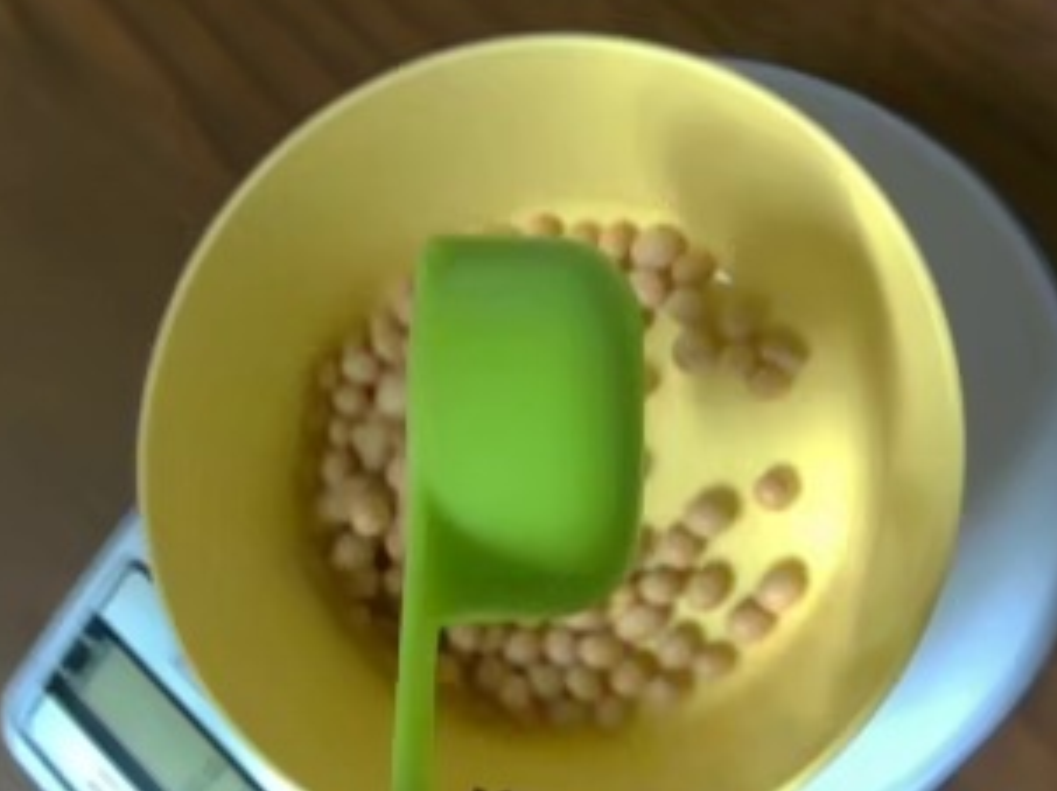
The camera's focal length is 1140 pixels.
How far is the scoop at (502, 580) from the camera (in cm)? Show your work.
True size ≈ 2.1 cm
Opposite edges: (405, 576), (615, 585)
Apparent size = √((615 − 405)² + (585 − 576)²) = 210 px
Distance from the camera = focal length × true size / apparent size = 1140 × 2.1 / 210 = 11.4 cm
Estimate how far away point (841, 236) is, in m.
0.155
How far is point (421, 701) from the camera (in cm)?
10.2
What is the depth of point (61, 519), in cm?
28.0
